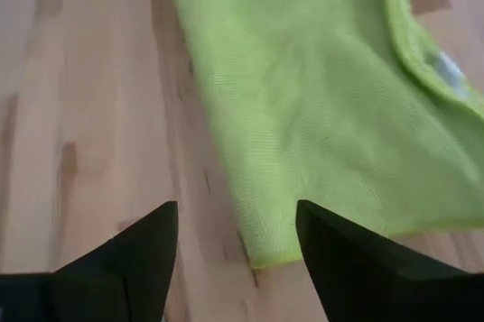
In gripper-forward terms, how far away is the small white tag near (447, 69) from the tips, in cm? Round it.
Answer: 7 cm
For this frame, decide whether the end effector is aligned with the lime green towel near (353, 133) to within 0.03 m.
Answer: no
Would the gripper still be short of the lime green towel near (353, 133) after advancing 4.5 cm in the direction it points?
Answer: yes
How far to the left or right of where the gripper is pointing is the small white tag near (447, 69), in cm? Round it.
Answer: 12 cm right
